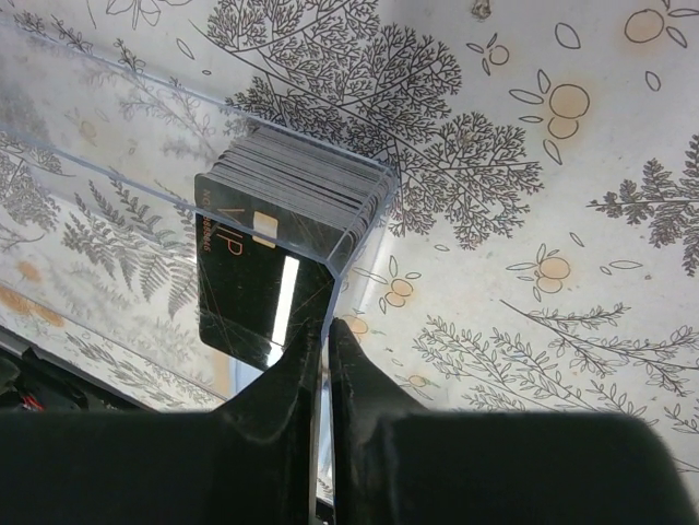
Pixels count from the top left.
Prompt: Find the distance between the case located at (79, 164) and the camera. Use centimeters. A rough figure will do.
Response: The depth is 23 cm.

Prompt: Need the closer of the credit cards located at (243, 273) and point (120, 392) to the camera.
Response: That would be the credit cards located at (243, 273).

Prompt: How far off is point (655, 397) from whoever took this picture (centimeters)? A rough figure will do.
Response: It's about 19 cm away.

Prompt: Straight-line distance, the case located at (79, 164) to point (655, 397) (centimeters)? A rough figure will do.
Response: Around 28 cm.

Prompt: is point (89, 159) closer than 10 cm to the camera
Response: No.

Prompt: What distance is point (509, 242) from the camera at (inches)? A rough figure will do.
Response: Estimated at 7 in.

